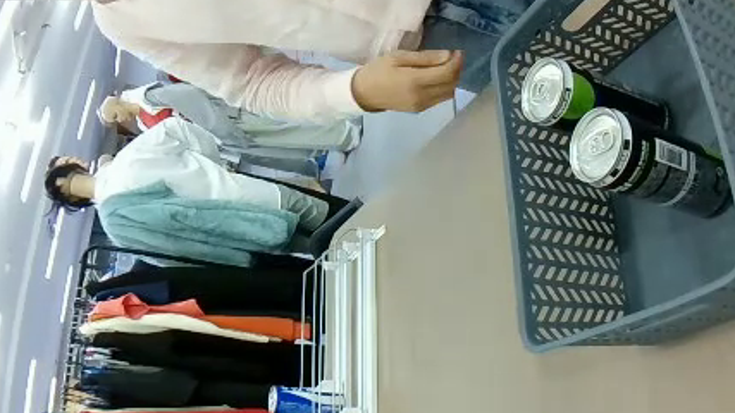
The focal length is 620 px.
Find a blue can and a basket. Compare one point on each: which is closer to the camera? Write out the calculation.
Blue can: at (284, 401), depth ≈ 107.7 cm
Basket: at (615, 269), depth ≈ 53.6 cm
Comparison: 53.6 < 107.7
Closer to the camera: basket
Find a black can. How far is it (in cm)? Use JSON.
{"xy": [622, 154], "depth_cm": 41.7}
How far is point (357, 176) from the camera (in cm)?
302.9
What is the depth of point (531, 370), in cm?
66.2
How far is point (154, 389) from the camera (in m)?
1.605
